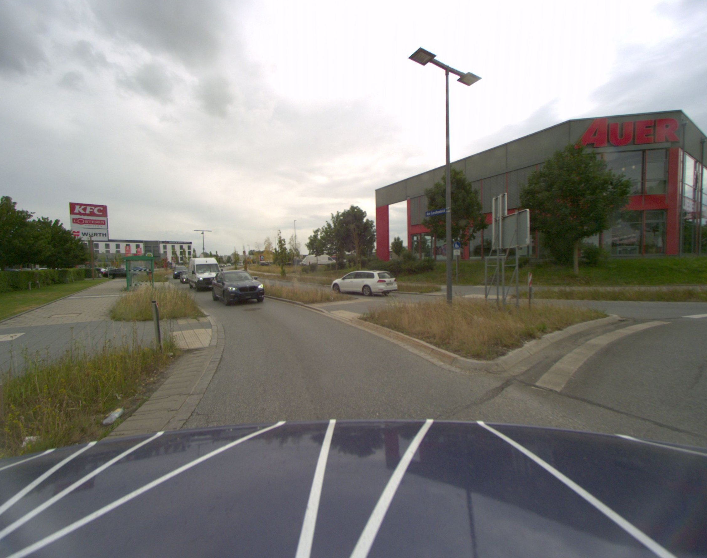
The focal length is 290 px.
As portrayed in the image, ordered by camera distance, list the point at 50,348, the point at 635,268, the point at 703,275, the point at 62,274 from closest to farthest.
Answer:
the point at 50,348 < the point at 703,275 < the point at 635,268 < the point at 62,274

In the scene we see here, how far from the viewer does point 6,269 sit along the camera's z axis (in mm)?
17960

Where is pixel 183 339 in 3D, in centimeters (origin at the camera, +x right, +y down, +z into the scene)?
(-464, 163, 747)

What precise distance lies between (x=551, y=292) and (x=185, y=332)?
15.9 metres

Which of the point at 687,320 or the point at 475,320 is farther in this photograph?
the point at 687,320

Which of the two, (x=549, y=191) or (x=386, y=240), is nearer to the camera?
(x=549, y=191)

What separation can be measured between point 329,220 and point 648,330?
34074 mm

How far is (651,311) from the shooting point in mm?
10532

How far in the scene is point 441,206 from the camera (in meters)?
23.8

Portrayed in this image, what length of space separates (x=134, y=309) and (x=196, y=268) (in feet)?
42.7

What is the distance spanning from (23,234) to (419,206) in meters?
35.4

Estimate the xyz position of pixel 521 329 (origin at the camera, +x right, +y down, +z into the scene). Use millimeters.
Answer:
(3837, 1162, 6937)

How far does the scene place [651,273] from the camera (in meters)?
18.6

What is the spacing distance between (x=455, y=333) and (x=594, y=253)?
64.7 ft

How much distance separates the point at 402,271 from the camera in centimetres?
3038

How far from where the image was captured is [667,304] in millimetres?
11857

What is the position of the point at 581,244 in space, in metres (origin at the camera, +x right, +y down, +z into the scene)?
(15.64, -2.39, 21.06)

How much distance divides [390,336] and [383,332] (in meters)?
0.40

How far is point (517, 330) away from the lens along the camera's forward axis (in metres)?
6.90

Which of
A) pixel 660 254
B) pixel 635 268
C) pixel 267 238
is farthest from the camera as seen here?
pixel 267 238

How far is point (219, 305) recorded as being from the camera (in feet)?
45.9

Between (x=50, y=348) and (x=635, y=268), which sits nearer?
(x=50, y=348)

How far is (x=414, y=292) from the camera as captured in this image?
17.8 m
